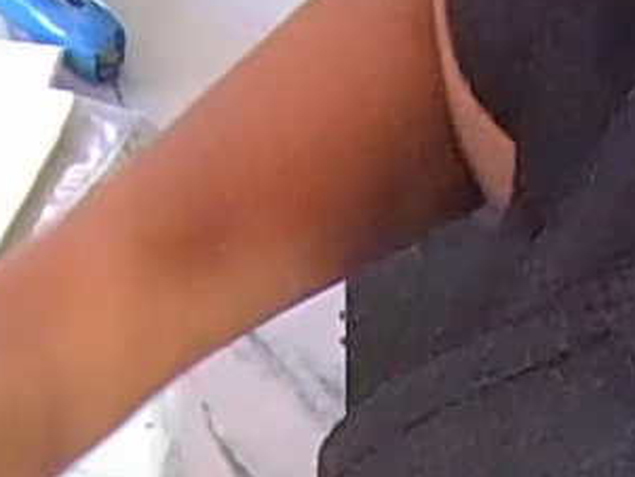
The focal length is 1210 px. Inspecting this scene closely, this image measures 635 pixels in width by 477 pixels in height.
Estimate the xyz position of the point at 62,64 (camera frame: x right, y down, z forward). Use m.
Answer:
(-0.153, -0.104, 0.721)

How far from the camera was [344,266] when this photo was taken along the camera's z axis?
1.203 ft

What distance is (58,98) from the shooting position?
0.694m

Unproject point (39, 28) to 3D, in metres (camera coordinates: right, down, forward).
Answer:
(-0.168, -0.126, 0.724)

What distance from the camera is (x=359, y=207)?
0.362 metres

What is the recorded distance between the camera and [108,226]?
321 mm

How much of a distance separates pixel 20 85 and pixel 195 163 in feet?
1.276

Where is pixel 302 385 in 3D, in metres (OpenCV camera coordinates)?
(-0.008, 0.076, 0.630)

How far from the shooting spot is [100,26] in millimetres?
720

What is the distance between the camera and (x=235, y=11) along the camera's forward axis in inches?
35.77

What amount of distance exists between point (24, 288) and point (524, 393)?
13.0 cm

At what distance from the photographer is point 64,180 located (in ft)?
2.195

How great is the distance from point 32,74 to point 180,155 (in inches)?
15.41

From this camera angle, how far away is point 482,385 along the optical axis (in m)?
0.240

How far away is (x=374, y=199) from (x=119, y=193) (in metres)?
0.077

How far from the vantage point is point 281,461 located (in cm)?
60.9
